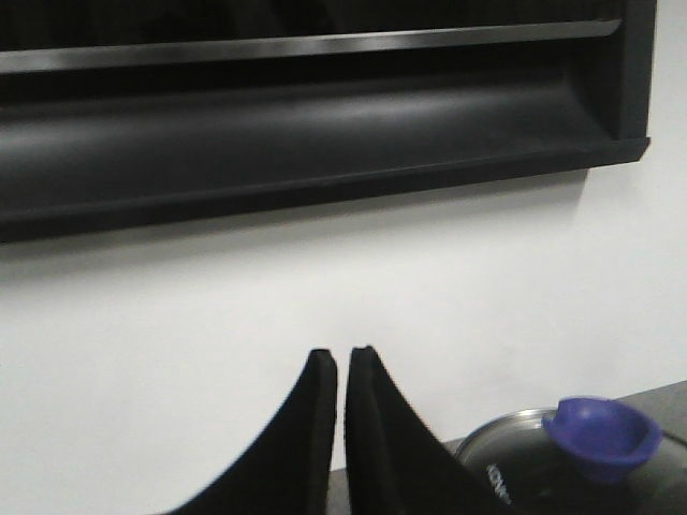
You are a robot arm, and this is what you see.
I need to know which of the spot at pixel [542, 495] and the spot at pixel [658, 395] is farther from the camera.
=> the spot at pixel [658, 395]
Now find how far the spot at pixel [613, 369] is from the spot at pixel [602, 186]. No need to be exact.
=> 0.23 m
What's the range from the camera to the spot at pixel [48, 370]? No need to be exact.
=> 0.46 m
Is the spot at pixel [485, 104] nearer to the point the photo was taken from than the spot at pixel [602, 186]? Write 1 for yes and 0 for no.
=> 1
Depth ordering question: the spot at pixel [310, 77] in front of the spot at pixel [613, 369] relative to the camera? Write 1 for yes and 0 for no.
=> 1
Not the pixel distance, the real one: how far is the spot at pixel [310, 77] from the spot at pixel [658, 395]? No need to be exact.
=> 0.57 m
